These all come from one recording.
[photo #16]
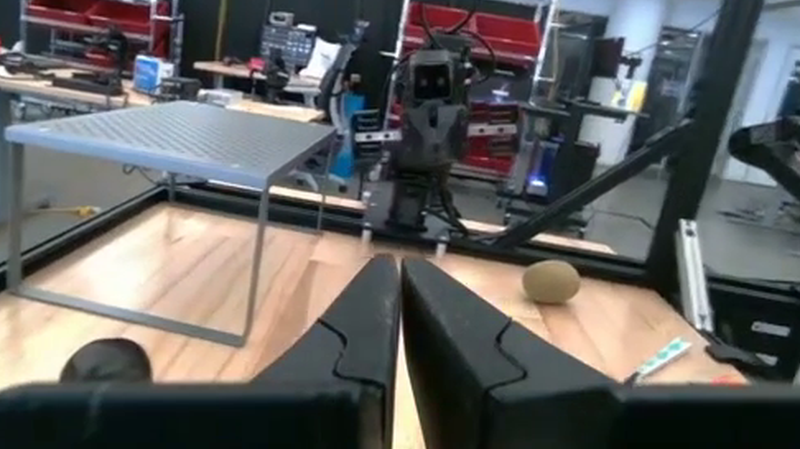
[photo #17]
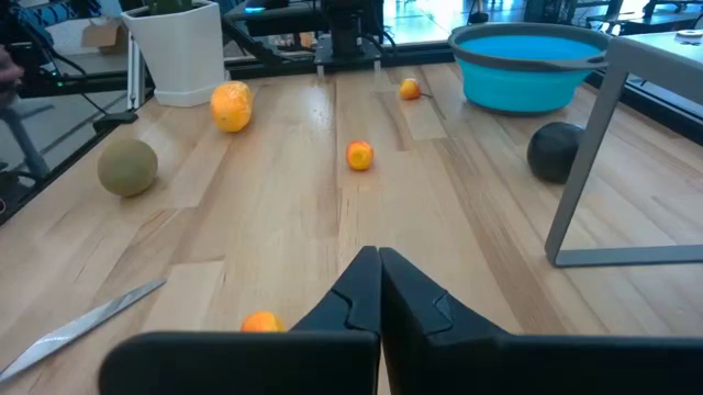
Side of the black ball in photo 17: right.
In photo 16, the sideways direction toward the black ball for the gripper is left.
